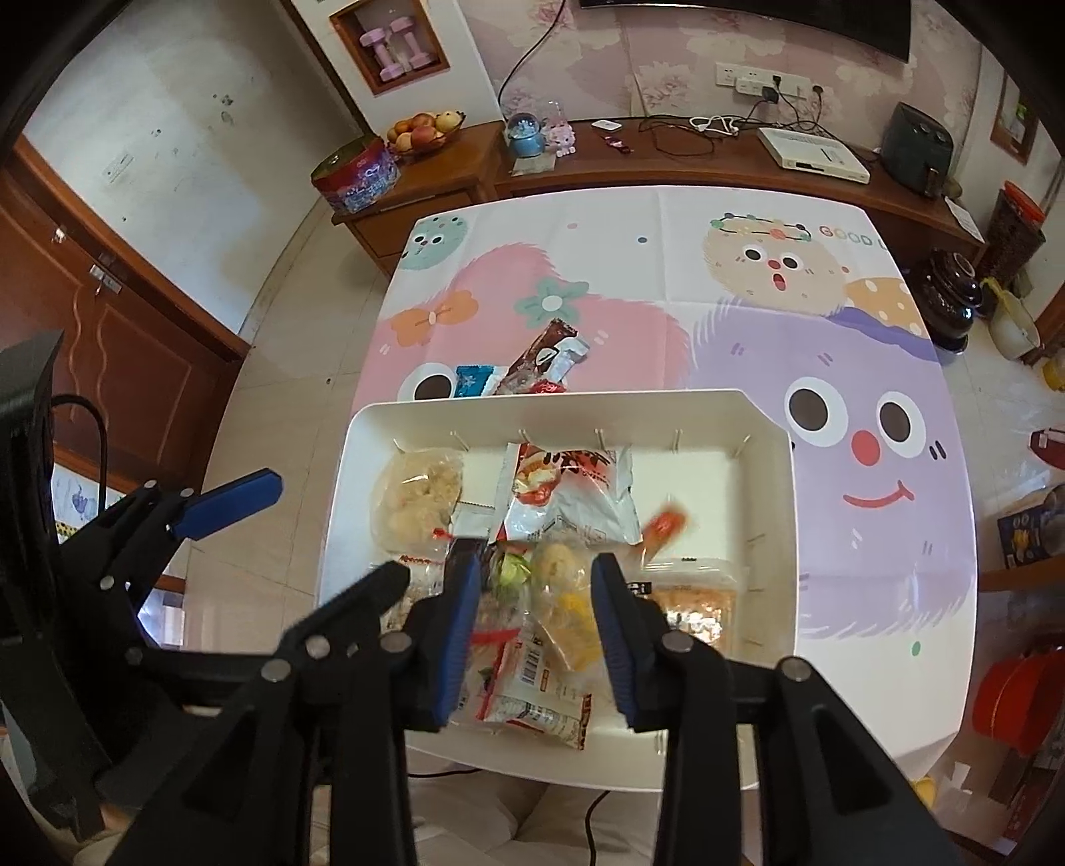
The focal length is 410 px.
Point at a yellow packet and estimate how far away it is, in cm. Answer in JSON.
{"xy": [571, 624], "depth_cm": 23.0}
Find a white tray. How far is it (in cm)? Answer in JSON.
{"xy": [766, 426], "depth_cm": 23.2}
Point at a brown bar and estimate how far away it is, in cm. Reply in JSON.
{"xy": [540, 358], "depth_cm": 34.7}
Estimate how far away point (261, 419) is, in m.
1.405
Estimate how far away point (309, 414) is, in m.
1.321
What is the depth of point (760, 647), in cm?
21.0
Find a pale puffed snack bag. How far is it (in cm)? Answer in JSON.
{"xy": [416, 496], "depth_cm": 31.3}
